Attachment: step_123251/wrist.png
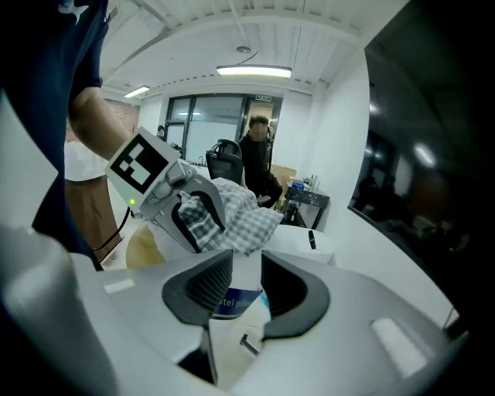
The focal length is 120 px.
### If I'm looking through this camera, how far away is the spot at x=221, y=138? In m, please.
2.87 metres.

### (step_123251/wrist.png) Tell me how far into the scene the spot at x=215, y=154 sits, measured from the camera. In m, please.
0.90 metres.

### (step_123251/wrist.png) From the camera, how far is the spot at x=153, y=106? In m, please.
2.58 metres.

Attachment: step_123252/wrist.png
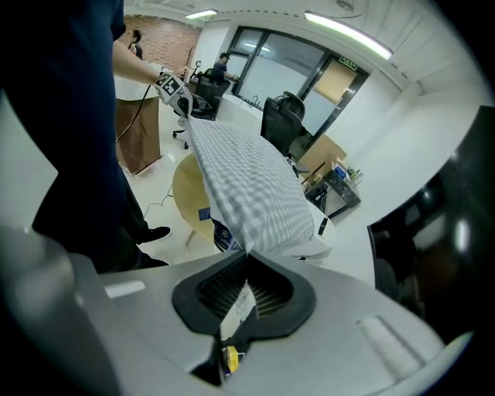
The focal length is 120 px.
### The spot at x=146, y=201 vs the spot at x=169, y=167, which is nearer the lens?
The spot at x=146, y=201.

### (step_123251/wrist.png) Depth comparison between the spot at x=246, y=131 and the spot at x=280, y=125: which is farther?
The spot at x=246, y=131.

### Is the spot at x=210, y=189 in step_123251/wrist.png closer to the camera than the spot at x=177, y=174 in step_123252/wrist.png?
Yes.

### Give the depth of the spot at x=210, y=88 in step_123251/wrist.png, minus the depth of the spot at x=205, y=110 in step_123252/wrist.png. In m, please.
0.95 metres.

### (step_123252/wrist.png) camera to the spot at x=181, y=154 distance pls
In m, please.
1.44 metres.

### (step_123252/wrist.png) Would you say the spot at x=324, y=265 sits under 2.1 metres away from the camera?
Yes.

